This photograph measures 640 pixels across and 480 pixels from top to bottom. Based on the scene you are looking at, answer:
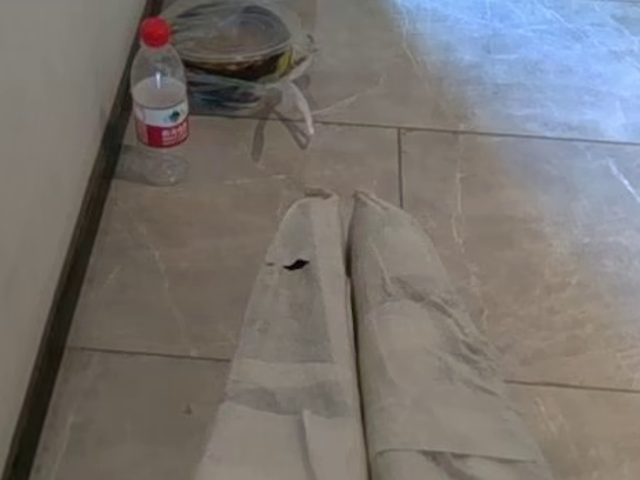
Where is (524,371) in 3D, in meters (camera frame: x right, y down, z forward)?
(0.213, 0.139, 0.958)

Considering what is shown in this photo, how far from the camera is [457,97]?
1.29 meters

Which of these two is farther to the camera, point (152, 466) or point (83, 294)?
point (83, 294)

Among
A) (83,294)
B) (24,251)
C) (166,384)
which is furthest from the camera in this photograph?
(83,294)

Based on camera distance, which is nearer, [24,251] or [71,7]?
[24,251]

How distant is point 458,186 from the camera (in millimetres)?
1155

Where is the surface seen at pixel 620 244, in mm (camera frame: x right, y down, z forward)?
(356, 7, 1101)

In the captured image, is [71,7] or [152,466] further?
[71,7]

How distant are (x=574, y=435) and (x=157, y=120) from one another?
576 millimetres

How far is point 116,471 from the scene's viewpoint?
837 millimetres

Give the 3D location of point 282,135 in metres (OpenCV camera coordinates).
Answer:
(-0.053, -0.139, 1.205)

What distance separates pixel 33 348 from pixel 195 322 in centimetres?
18.6

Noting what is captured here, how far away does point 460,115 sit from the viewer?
126.3cm

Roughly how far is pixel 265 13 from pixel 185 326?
0.50 meters

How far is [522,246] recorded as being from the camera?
3.562 ft

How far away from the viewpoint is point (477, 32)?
1.41 meters

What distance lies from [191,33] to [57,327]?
486 millimetres

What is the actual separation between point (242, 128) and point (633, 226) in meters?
0.51

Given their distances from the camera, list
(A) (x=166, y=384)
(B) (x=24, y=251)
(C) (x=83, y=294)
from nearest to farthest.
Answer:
(B) (x=24, y=251) → (A) (x=166, y=384) → (C) (x=83, y=294)

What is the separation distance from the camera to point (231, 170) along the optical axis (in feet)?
3.77

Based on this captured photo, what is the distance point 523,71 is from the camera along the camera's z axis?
1348 mm

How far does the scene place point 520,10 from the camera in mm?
1468

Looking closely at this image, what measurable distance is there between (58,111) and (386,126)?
0.49 m
